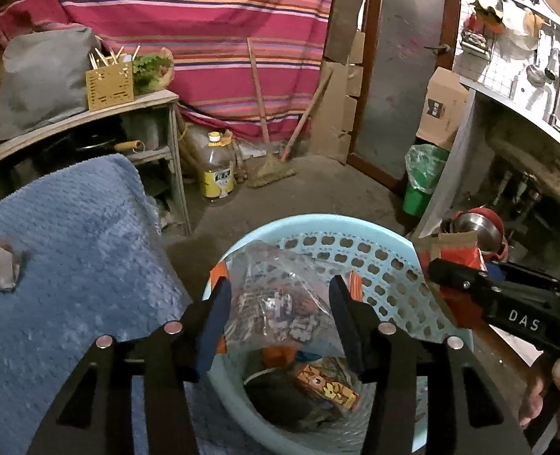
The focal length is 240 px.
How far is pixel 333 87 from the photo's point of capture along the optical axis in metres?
1.41

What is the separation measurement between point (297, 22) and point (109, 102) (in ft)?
3.71

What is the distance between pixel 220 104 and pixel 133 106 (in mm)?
650

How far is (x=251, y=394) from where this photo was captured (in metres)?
0.26

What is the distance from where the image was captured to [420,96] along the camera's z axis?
1039 mm

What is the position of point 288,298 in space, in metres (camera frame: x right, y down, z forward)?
(0.005, 0.044, 0.145)

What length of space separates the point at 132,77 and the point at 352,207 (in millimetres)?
1159

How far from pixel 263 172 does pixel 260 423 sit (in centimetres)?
129.7

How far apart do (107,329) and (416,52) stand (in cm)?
158.8

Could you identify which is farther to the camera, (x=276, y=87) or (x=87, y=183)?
(x=276, y=87)

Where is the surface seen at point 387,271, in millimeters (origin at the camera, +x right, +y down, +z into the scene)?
(136, 57, 282)

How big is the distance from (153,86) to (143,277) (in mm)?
811

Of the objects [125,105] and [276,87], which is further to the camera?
[276,87]

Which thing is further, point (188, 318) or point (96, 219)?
point (96, 219)

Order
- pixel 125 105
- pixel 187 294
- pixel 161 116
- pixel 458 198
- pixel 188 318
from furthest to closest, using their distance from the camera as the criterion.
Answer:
pixel 458 198
pixel 161 116
pixel 125 105
pixel 187 294
pixel 188 318

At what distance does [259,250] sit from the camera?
0.479 ft

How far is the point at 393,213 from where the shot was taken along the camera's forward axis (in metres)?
1.25

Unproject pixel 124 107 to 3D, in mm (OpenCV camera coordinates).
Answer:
(-450, -346, 530)

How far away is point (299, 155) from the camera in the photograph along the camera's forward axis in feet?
5.38

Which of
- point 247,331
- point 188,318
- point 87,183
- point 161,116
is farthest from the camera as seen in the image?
point 161,116

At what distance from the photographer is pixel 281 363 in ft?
0.99

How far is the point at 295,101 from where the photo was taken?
4.504 ft

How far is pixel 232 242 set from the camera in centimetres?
97.1
